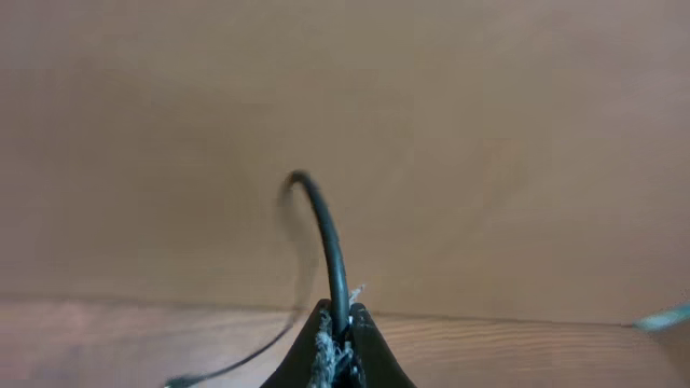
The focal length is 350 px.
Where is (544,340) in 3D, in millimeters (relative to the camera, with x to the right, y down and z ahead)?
(379, 277, 663)

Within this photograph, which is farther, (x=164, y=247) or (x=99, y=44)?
(x=164, y=247)

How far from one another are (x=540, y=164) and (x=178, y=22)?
0.307 metres

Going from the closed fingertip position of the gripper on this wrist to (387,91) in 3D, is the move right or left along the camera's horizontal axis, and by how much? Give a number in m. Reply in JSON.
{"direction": "right", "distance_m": 0.029}

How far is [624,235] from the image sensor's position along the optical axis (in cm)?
44.9

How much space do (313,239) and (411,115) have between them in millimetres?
171

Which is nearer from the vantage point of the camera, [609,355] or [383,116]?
[383,116]

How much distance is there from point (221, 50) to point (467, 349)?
57.1cm

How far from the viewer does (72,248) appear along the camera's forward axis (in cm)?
32.5

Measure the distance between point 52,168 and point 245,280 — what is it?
0.719 feet

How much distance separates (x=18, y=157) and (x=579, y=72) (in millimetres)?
400

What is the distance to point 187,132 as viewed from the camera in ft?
0.799

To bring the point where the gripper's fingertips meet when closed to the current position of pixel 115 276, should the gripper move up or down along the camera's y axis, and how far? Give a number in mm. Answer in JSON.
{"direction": "down", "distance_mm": 53}

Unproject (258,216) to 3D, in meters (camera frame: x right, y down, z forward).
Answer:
(-0.081, 0.020, 0.324)

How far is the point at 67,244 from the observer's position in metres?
0.319

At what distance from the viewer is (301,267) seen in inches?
15.94

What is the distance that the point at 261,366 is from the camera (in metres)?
0.427

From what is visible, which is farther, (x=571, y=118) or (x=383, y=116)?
(x=571, y=118)

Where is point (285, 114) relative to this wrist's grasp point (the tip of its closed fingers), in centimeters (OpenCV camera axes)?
(-4.1, -8.9, 14.7)

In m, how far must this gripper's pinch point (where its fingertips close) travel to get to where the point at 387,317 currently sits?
0.484

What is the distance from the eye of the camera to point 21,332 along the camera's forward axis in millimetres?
353

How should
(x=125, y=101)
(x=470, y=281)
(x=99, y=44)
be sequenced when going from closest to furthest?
(x=99, y=44)
(x=125, y=101)
(x=470, y=281)

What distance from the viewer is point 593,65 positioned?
0.244 m

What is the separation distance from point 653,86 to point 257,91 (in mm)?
296

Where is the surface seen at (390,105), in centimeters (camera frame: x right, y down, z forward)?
(3.2, -6.4, 24.8)

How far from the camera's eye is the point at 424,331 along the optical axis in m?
0.561

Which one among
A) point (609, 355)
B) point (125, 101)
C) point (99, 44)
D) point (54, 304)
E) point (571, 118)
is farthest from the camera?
point (609, 355)
